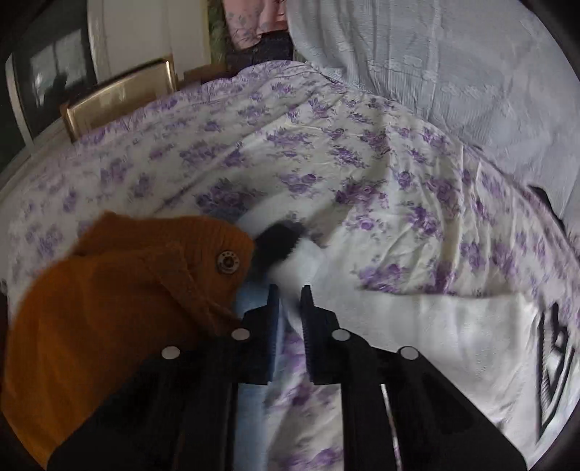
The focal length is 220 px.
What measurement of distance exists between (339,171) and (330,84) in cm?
39.4

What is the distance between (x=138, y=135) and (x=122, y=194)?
185 mm

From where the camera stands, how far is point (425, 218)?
0.228 metres

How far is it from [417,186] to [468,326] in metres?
0.196

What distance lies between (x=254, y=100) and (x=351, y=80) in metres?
0.326

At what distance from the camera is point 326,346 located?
2.91 inches

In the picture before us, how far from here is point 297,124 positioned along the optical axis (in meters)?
0.355

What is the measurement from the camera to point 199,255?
0.101 m

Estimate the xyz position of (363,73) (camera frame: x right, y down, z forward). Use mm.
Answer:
(214, -465, 476)

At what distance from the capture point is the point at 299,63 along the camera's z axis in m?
0.534

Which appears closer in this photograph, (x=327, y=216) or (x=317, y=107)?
(x=327, y=216)

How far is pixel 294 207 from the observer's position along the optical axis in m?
0.236

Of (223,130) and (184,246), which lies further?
(223,130)

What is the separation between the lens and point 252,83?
0.477 meters

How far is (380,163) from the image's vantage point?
290 millimetres

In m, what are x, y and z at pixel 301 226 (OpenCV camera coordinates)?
(0.014, -0.012, 0.220)

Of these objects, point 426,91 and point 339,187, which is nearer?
point 339,187

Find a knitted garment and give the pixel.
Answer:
(109, 290)
